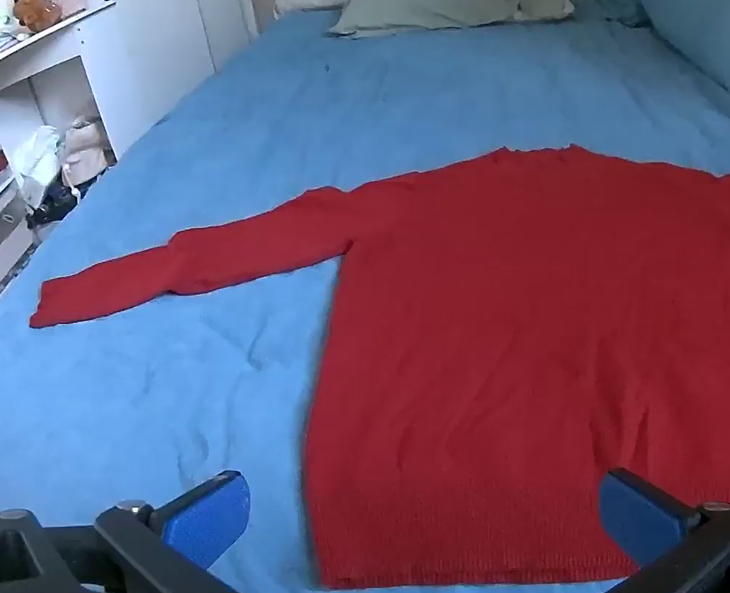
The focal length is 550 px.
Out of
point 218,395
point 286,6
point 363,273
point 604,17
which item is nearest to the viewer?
point 218,395

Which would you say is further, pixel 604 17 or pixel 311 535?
pixel 604 17

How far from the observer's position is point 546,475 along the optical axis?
326 mm

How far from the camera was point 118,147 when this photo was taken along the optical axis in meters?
1.16

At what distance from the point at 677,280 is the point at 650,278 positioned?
0.091ft

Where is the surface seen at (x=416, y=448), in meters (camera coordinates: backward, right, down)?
(-0.362, 0.035, 0.105)

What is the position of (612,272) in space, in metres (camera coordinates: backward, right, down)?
(-0.469, 0.230, -0.026)

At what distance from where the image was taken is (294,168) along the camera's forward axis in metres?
0.76

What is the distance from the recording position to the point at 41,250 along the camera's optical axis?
0.72 meters

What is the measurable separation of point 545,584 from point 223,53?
183.3cm

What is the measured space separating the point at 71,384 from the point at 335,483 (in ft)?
1.04

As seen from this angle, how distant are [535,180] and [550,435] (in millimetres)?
367

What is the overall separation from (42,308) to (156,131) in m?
0.50

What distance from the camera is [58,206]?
1204 mm

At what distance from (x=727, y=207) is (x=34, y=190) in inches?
55.94

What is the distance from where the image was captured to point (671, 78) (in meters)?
0.88

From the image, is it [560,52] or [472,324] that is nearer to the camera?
[472,324]

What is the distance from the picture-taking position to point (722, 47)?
76.8cm

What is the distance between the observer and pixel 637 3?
47.24 inches

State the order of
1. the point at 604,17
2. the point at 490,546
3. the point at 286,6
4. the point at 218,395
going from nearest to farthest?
the point at 490,546, the point at 218,395, the point at 604,17, the point at 286,6

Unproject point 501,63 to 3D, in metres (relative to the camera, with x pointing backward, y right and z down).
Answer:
(-1.009, 0.265, -0.482)

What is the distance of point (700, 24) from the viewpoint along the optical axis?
0.85 m

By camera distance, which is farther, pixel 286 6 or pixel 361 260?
pixel 286 6
